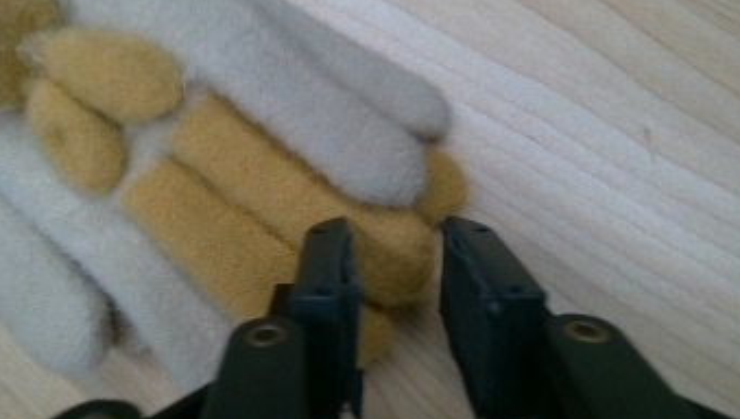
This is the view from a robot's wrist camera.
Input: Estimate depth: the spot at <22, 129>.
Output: 12.0 cm
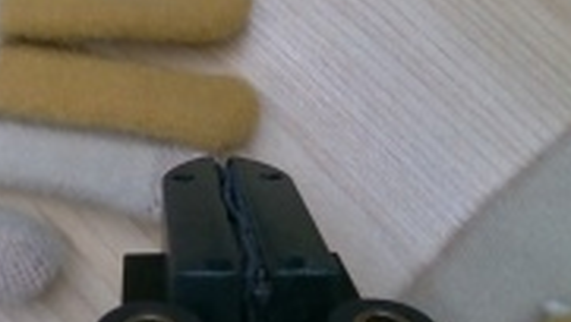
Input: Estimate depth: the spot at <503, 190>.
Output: 18.0 cm
